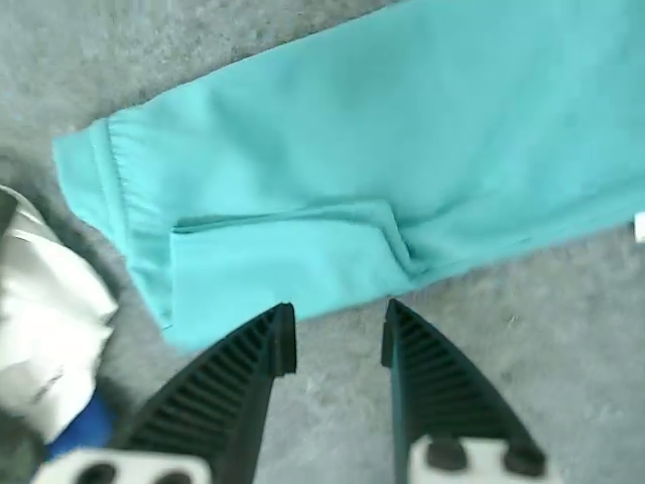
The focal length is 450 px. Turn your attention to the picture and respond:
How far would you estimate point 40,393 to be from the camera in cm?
23.7

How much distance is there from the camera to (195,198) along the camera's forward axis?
235 millimetres

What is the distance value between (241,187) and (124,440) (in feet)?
0.551

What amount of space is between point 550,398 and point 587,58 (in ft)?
0.594

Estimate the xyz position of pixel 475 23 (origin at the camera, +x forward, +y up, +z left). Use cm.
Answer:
(22.9, 11.0, -7.7)

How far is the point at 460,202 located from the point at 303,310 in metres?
0.099

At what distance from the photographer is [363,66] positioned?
236mm

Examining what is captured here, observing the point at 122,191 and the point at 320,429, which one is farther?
the point at 320,429

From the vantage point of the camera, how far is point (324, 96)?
0.240 meters

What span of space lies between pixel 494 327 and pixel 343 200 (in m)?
0.109

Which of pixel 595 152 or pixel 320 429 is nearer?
pixel 595 152

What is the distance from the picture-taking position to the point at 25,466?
0.217 meters

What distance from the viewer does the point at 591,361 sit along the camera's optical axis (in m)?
0.250

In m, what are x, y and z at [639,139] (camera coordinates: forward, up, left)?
(0.233, 0.053, -0.163)

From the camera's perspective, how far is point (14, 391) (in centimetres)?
23.2

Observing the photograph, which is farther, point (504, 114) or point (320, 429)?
point (320, 429)

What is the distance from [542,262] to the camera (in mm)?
245

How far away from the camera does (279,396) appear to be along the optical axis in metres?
0.263

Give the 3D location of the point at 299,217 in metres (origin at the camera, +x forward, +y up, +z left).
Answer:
(0.238, 0.014, 0.011)

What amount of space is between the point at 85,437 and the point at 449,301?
0.209 metres

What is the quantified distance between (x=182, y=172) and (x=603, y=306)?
233 mm
